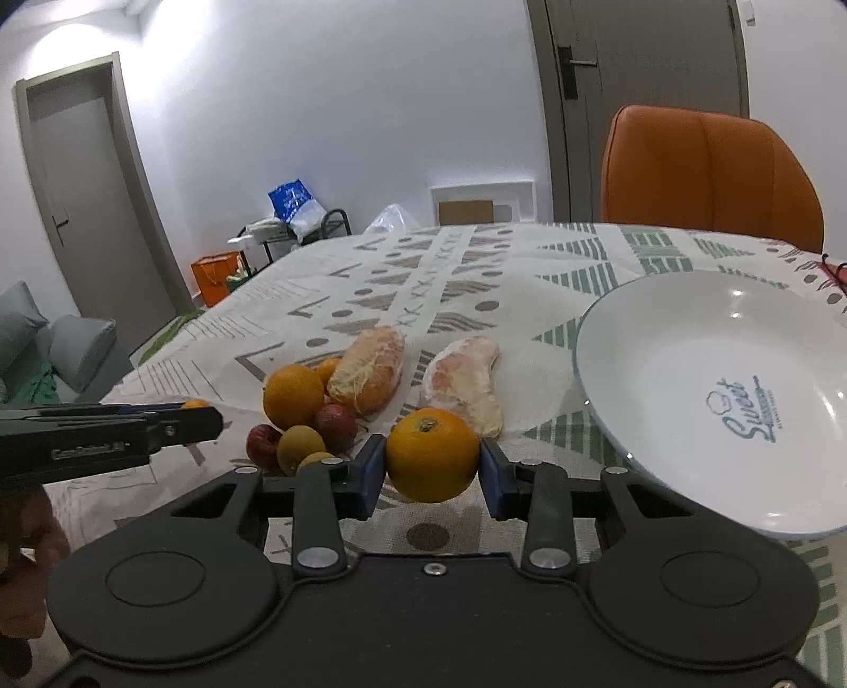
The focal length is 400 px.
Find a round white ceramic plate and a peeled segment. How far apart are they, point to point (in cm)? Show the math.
Round white ceramic plate: at (715, 378), depth ≈ 19.1 cm
Peeled segment: at (457, 383), depth ≈ 21.5 cm
Gap across the image ≈ 15.4 cm
Depth gap = 21.5 - 19.1 = 2.4 cm
Total distance = sqrt(gap across the image^2 + depth gap^2) = sqrt(15.4^2 + 2.4^2) = 15.6 cm
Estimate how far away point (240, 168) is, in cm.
186.2
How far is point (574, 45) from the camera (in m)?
1.105
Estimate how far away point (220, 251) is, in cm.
223.7
